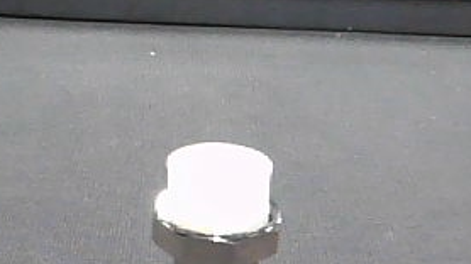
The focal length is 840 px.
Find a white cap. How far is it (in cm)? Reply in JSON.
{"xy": [216, 195], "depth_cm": 30.8}
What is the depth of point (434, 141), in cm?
64.0
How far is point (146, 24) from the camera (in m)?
0.918
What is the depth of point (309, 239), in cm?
48.5
